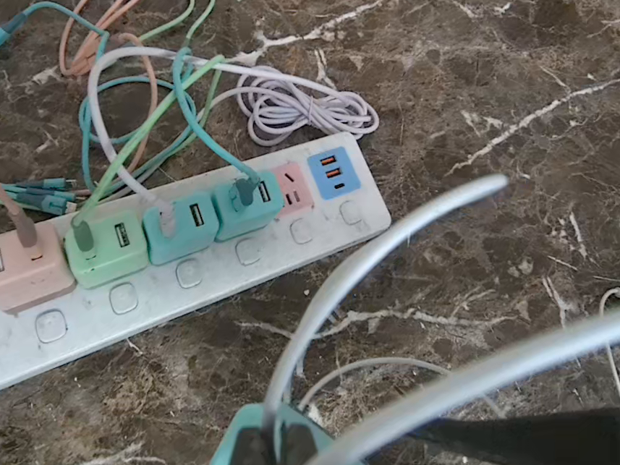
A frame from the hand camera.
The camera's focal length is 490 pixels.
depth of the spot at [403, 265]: 39.8 cm
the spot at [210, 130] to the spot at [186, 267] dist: 11.5 cm
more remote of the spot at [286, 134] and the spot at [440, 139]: the spot at [440, 139]
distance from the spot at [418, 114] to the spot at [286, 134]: 13.4 cm
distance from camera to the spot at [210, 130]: 37.2 cm
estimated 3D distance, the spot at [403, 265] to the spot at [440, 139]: 12.3 cm
